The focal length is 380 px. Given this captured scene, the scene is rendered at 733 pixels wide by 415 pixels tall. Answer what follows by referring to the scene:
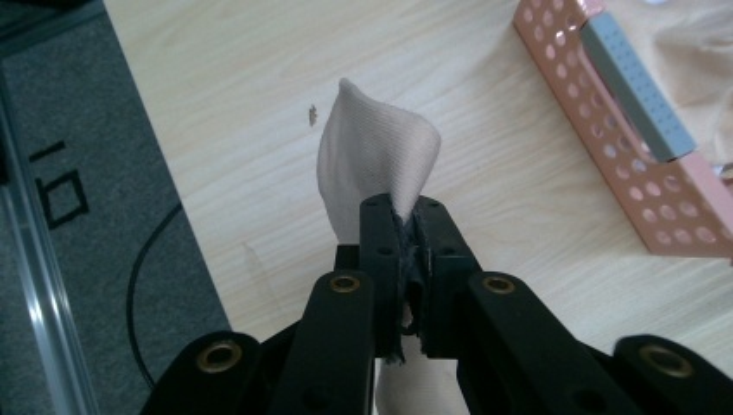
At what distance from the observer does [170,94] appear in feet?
0.924

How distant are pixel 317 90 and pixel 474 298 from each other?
0.236 metres

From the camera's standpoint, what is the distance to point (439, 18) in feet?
0.913

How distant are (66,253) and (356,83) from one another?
0.989 metres

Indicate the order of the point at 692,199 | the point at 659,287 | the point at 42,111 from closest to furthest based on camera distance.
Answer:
1. the point at 692,199
2. the point at 659,287
3. the point at 42,111

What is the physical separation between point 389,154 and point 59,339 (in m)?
1.095

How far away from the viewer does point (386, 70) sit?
0.901ft

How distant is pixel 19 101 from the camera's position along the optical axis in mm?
984

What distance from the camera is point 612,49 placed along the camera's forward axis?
0.180 m

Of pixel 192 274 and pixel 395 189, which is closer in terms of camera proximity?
pixel 395 189

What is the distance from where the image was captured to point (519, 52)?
27.1 centimetres

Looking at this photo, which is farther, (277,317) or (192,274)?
(192,274)

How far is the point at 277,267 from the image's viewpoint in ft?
0.845

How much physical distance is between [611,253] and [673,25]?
0.141m

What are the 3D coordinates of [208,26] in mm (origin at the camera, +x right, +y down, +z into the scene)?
(-122, -140, 288)

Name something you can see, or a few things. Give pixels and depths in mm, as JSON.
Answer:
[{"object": "sock", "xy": [372, 159], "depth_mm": 137}]

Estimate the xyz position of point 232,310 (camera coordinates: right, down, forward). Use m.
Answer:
(-0.091, 0.070, 0.255)

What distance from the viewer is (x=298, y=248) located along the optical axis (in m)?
0.259
